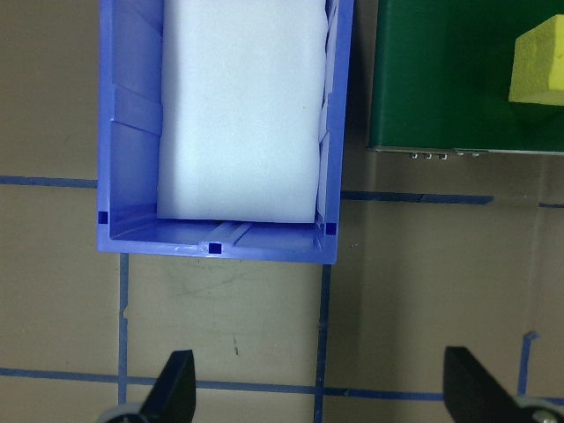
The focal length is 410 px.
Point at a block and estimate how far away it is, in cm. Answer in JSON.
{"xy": [539, 65], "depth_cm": 32.5}
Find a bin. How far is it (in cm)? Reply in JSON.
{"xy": [132, 132], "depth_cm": 36.8}
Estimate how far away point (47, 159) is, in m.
0.476
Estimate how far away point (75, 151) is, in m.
0.473
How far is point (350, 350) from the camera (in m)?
0.483
